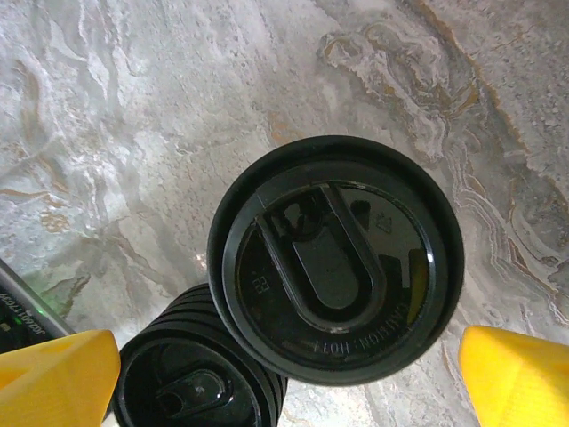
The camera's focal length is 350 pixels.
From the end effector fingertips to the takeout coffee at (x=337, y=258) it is 3.0 centimetres.
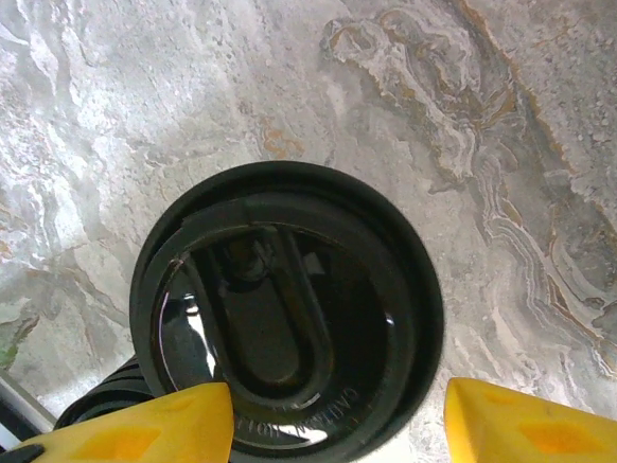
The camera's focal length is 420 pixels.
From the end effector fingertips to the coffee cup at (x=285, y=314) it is 2.4 centimetres.
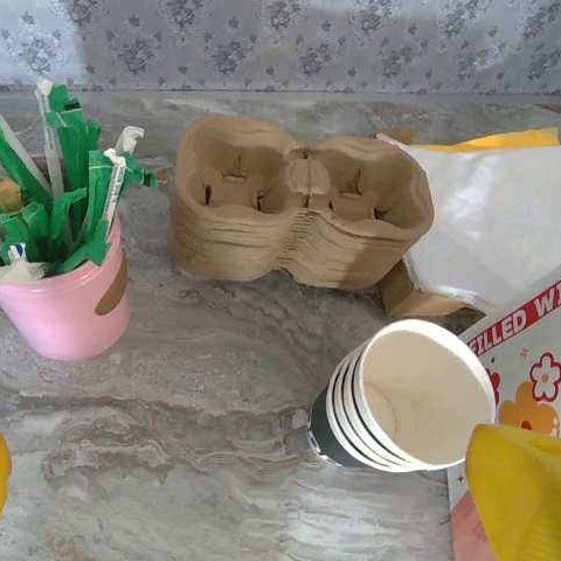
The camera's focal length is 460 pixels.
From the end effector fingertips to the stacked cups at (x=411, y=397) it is 30.0 centimetres.
